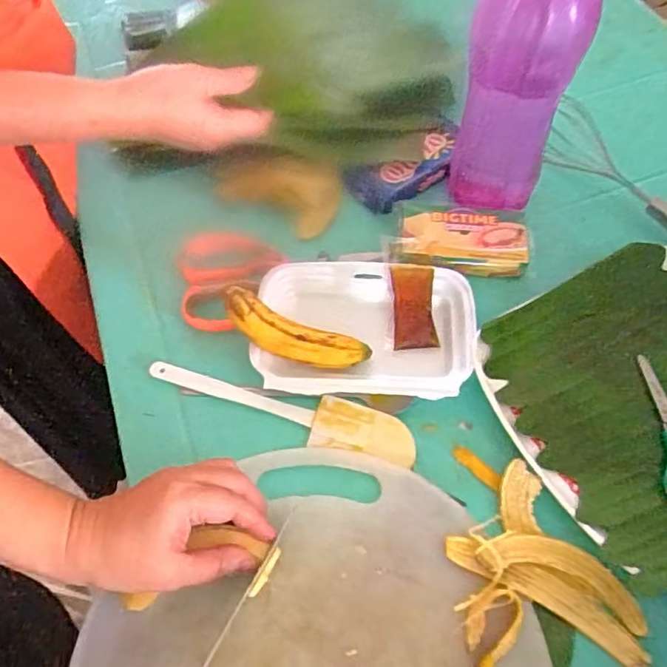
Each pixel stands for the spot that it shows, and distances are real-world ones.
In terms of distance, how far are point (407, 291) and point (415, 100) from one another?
0.762 feet

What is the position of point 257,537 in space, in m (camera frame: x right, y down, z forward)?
(-0.052, 0.139, 0.383)

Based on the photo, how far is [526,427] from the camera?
1.436 feet

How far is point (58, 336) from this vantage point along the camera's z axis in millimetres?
633

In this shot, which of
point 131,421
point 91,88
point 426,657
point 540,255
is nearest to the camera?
point 426,657

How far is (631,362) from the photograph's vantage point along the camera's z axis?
0.470m

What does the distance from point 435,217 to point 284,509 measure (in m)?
0.298

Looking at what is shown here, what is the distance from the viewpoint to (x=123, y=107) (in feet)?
1.347

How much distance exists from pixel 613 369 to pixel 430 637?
259 mm

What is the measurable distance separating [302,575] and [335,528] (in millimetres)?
39

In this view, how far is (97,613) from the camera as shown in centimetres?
38.7

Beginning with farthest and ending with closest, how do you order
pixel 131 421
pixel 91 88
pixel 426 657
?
pixel 131 421 → pixel 91 88 → pixel 426 657

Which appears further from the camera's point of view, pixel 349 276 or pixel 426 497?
pixel 349 276

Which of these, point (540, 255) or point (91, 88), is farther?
point (540, 255)

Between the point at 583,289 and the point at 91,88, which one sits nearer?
the point at 91,88

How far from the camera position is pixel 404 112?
1.969ft

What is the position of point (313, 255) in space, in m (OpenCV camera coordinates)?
(-0.020, -0.076, 0.549)

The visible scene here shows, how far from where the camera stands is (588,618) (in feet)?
1.221

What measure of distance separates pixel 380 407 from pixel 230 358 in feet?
0.445

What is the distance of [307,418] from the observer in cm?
45.5

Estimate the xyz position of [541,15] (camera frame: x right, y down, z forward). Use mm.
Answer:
(140, -215, 380)

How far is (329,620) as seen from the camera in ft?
1.226

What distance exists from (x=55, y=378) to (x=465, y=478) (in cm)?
51.4
